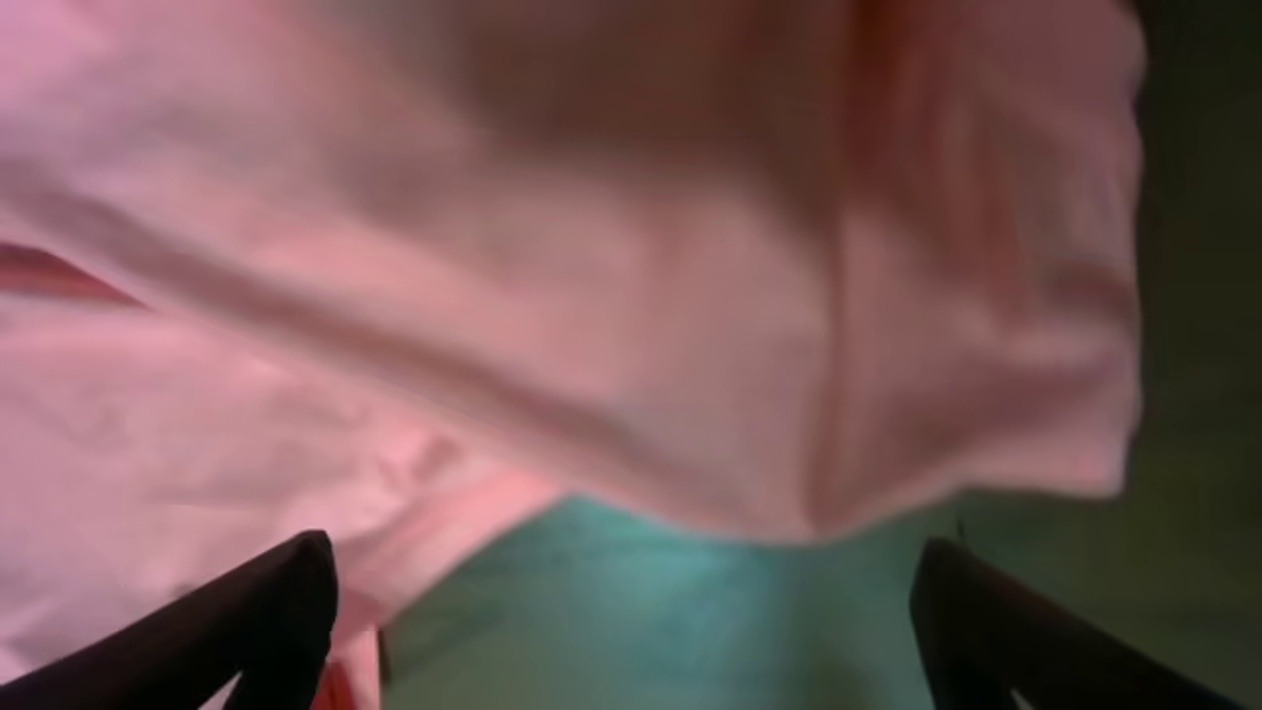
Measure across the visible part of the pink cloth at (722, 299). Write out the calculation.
Real span: about 24.5 cm
Edge pixels: (140, 299), (1134, 299)
Apparent span = 1134 - 140 = 994 px
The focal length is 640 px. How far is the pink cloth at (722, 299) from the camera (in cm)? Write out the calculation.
Depth = focal length * real span / apparent span = 640 * 24.5 / 994 = 15.8 cm
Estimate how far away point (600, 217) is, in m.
0.15
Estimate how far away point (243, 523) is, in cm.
18.9
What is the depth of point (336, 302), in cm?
16.4
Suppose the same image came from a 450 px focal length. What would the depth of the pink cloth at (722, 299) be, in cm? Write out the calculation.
Depth = focal length * real span / apparent span = 450 * 24.5 / 994 = 11.1 cm
